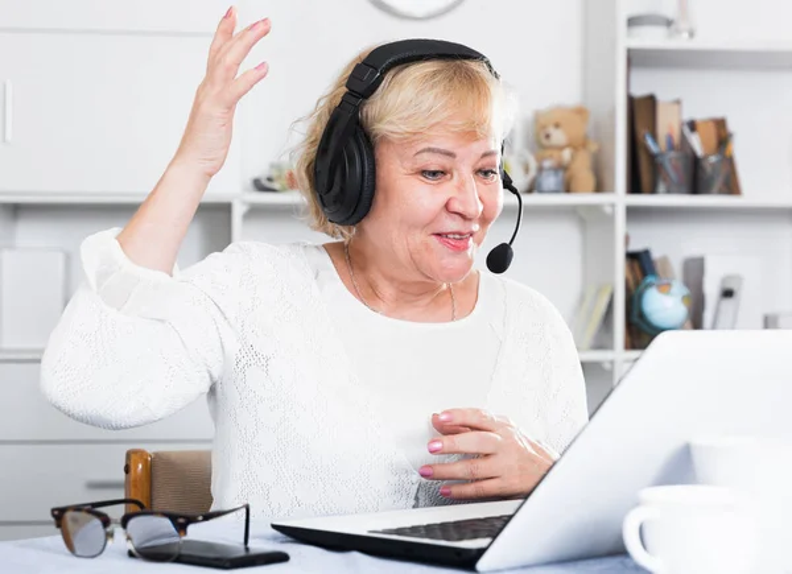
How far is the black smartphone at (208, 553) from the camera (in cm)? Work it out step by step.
Edges: (143, 546), (286, 561)
Physical size across the line of sight: about 10.5 cm
Size in the image = sqrt((286 - 143)^2 + (561 - 546)^2) = 144 px
Focal length: about 1090 px
Distance = focal length * physical size / size in the image = 1090 * 10.5 / 144 = 79.5 cm
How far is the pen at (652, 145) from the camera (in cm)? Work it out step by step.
Edges: (644, 133), (658, 155)
Physical size across the line of sight: about 6.6 cm
Size in the image = sqrt((658 - 644)^2 + (155 - 133)^2) = 26 px
Distance = focal length * physical size / size in the image = 1090 * 6.6 / 26 = 276.7 cm
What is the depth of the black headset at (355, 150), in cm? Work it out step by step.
Edges: (486, 58), (488, 269)
Physical size across the line of sight: about 26.5 cm
Size in the image = sqrt((488 - 486)^2 + (269 - 58)^2) = 211 px
Distance = focal length * physical size / size in the image = 1090 * 26.5 / 211 = 136.9 cm
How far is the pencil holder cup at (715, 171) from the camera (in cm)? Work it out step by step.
Edges: (714, 153), (714, 194)
Physical size across the line of sight: about 10.8 cm
Size in the image = 194 - 153 = 41 px
Distance = focal length * physical size / size in the image = 1090 * 10.8 / 41 = 287.1 cm
